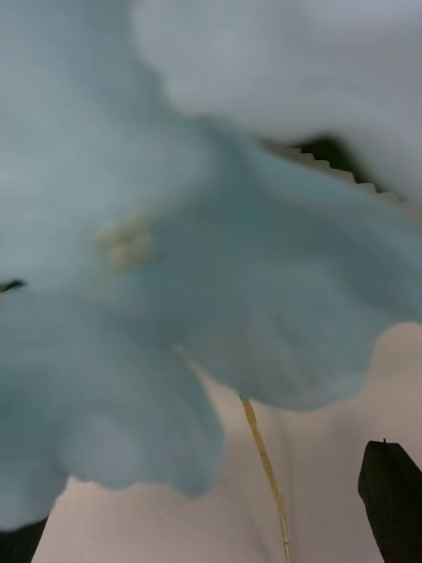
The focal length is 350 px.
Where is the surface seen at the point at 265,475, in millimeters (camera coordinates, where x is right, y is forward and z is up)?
(25, 156, -88)

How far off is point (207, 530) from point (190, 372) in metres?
0.080

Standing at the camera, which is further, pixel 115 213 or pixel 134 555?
pixel 134 555

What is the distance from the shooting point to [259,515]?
160 millimetres

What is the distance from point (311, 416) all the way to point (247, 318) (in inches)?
2.11

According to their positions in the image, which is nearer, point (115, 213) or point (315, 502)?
point (115, 213)

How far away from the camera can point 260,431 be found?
0.152 metres

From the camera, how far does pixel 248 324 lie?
14.3 centimetres

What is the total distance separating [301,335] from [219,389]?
0.135ft

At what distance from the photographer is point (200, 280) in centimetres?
14.1

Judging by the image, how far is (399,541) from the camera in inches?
3.17

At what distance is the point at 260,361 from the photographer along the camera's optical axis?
0.145 metres

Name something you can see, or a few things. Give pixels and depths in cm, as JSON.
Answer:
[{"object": "thin stem", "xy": [268, 473], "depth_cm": 15.6}]

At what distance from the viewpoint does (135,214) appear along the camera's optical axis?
0.134 meters

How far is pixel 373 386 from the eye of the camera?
0.150m

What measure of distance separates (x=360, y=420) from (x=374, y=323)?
4.5 centimetres

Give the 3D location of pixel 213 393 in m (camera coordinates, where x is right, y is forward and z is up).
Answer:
(0.002, 0.147, -0.048)
